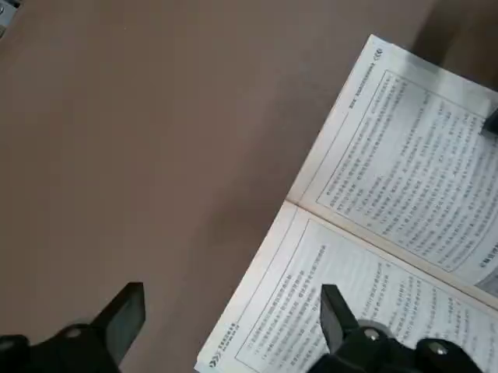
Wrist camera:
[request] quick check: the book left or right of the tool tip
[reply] Right!
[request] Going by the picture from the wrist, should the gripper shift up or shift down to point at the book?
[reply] Up, as the camera sees it.
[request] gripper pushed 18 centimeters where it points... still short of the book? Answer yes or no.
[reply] No
